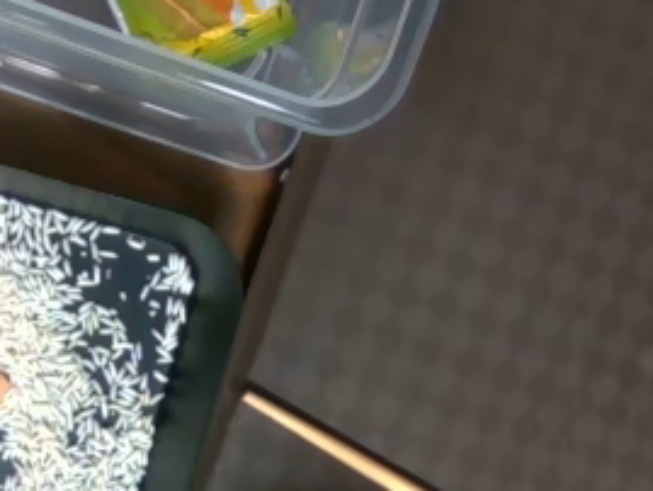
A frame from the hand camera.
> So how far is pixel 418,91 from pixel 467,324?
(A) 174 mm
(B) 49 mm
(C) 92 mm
C
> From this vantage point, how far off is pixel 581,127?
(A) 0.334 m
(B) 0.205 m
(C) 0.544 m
A
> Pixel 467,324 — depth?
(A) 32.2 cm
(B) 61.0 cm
A
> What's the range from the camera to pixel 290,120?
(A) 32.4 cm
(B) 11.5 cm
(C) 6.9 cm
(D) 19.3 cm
D
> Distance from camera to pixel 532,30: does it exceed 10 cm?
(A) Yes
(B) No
A
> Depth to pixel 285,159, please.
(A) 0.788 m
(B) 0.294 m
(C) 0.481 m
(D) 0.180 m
B
